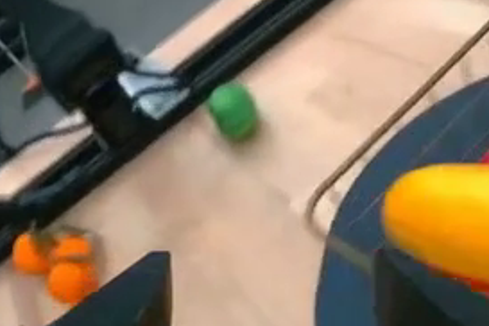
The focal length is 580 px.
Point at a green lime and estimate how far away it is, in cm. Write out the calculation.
Position in the image: (231, 106)
Endpoints: (220, 86), (246, 137)
Apparent size = sqrt((246 - 220)^2 + (137 - 86)^2) = 57 px
Physical size: about 5.6 cm
Distance = focal length * physical size / apparent size = 580 * 5.6 / 57 = 57.0 cm
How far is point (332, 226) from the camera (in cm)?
45.8
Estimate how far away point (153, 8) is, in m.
3.004
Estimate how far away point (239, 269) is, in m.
0.474
